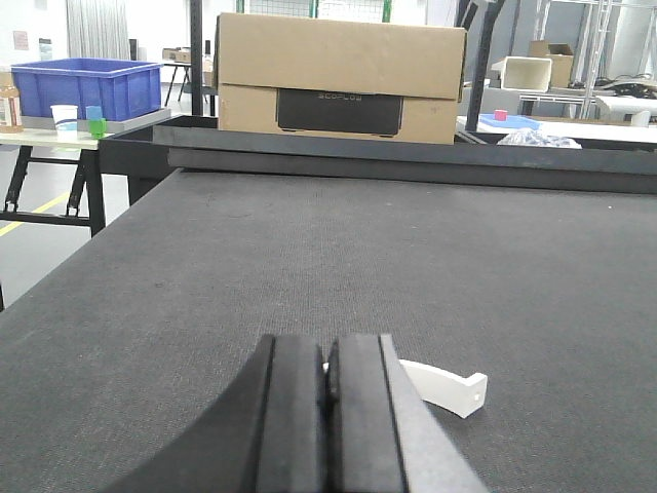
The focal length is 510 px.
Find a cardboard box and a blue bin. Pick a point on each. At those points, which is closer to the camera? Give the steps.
Cardboard box: at (339, 77), depth ≈ 95.2 cm
Blue bin: at (77, 86), depth ≈ 147.0 cm
Compare the depths: 95.2 < 147.0
Closer: cardboard box
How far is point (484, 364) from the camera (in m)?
0.408
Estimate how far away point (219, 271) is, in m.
0.551
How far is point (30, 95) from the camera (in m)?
1.476
